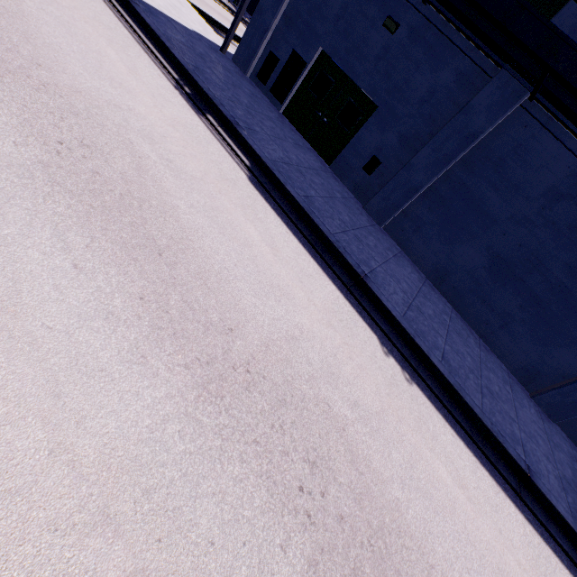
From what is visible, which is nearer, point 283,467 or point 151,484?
point 151,484

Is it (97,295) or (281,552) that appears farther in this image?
(97,295)

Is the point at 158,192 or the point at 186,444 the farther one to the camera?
the point at 158,192

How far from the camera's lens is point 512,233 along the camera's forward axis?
328 inches

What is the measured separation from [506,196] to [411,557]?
893cm

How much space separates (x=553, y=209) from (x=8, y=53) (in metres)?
11.8

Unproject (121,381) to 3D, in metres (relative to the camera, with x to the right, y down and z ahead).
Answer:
(-1.44, 0.81, 2.49)

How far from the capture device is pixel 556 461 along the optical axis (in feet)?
23.1

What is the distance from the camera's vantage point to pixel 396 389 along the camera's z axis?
507cm

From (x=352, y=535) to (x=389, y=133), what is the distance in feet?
33.6

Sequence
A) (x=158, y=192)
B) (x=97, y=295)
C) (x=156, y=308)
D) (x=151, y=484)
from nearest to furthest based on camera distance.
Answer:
(x=151, y=484) < (x=97, y=295) < (x=156, y=308) < (x=158, y=192)

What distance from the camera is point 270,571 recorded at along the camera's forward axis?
7.68ft

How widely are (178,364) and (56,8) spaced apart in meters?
7.78

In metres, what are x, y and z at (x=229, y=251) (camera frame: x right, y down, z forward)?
(-0.92, -0.58, 4.50)

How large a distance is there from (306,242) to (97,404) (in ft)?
16.1

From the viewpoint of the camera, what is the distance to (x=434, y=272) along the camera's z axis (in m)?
9.67

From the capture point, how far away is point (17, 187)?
2971 millimetres

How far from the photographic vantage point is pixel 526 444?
257 inches

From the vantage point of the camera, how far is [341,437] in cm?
364

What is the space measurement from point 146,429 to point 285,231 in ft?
14.8

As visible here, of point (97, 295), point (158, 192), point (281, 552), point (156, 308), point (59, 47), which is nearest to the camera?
point (281, 552)

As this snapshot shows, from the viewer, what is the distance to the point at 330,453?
3.39 metres

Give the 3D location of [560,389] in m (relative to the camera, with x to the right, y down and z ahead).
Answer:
(7.99, 2.98, 8.48)
